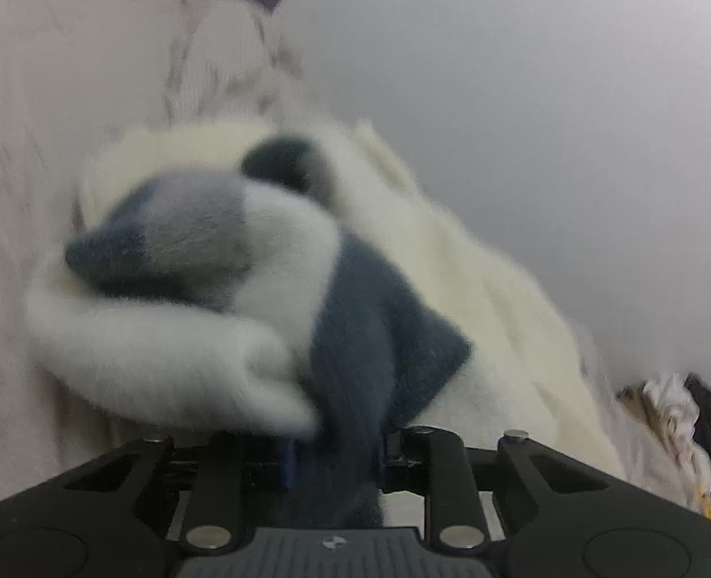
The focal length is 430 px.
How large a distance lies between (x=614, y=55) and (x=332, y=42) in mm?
859

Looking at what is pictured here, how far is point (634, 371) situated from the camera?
107.3 centimetres

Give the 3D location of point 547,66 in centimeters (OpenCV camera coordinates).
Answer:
(52.7, -61.7, 97.6)

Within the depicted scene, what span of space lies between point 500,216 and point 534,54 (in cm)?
48.3

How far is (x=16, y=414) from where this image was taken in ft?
0.401

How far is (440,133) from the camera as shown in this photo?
1.155 meters

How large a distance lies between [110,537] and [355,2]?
4.780ft

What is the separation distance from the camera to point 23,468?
0.111 metres

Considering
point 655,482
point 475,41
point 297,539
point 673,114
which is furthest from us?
point 475,41

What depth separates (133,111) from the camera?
0.992 ft

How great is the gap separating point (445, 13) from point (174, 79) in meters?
1.002

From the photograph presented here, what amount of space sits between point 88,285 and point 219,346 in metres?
0.055

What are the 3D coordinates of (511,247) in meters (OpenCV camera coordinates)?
(0.438, -0.121, 1.149)

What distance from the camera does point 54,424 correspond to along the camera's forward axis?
0.130 m

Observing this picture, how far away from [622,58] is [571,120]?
0.854 feet

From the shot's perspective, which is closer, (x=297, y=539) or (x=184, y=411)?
(x=297, y=539)

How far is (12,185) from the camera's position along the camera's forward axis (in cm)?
18.5

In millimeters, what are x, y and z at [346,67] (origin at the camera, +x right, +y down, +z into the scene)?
(-24, -698, 1222)

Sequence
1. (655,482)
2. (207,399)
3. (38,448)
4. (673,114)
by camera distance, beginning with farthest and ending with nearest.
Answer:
(673,114) → (655,482) → (38,448) → (207,399)

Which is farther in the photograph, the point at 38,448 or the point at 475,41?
the point at 475,41

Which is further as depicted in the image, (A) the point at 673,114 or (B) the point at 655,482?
(A) the point at 673,114

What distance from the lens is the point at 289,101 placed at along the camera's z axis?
0.525 meters

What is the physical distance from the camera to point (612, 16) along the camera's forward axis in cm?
84.4
